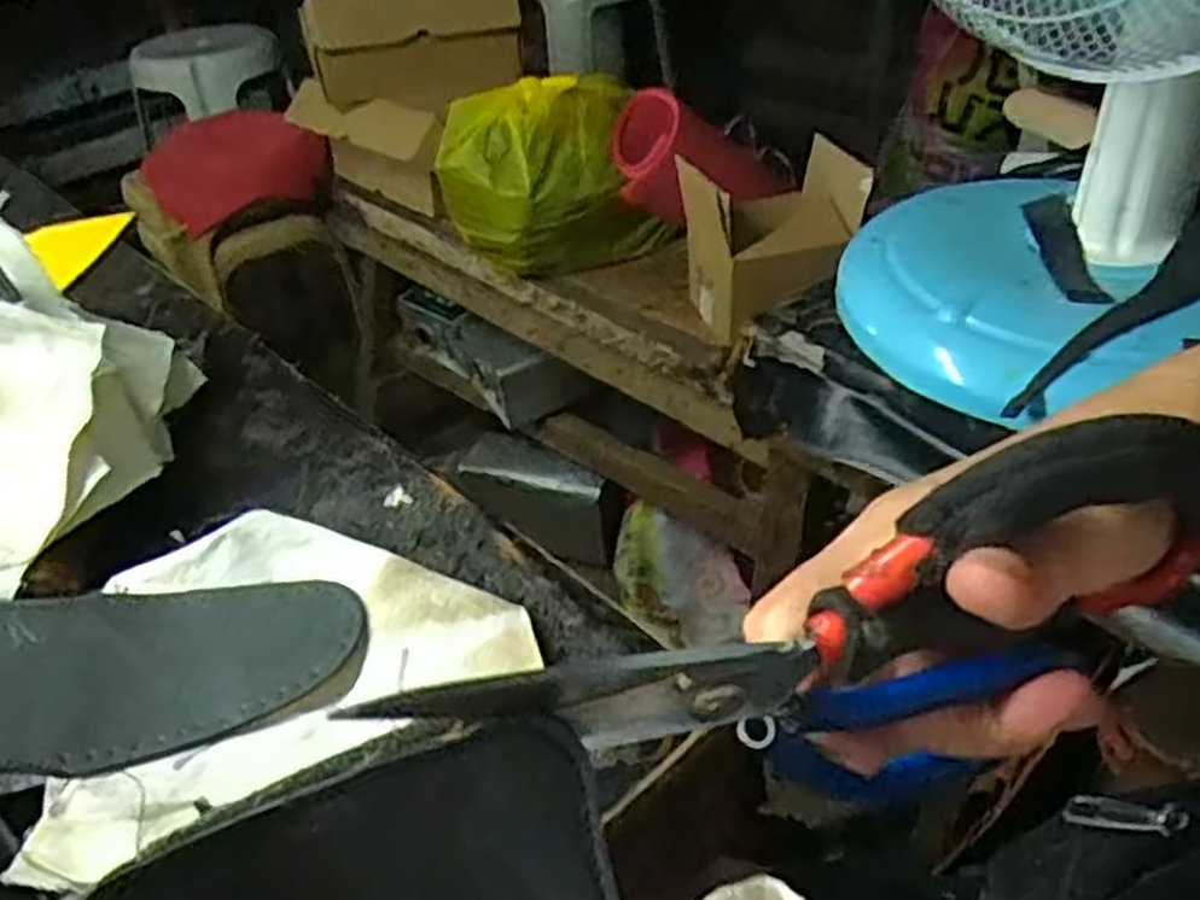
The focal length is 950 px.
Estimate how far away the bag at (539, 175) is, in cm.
108.4
